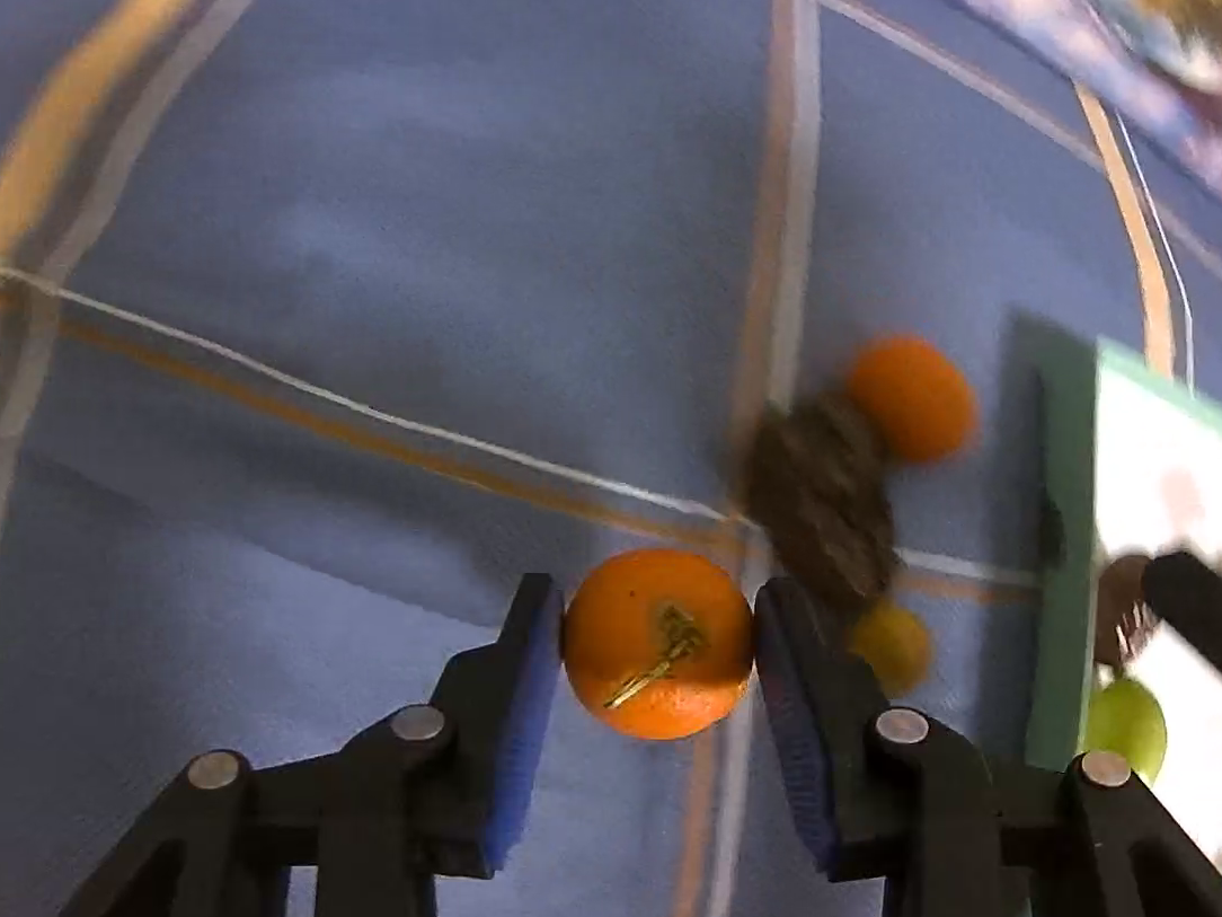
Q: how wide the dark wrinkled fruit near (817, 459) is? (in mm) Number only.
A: 35
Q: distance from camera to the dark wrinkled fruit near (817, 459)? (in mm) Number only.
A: 159
